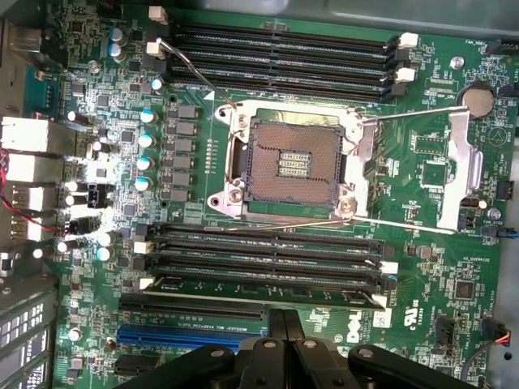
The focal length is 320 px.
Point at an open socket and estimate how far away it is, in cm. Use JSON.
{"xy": [294, 160], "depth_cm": 20.6}
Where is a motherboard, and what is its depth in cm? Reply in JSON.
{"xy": [441, 173], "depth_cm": 20.8}
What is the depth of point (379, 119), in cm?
18.7
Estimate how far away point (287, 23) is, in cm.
20.1
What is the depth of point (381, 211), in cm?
20.9
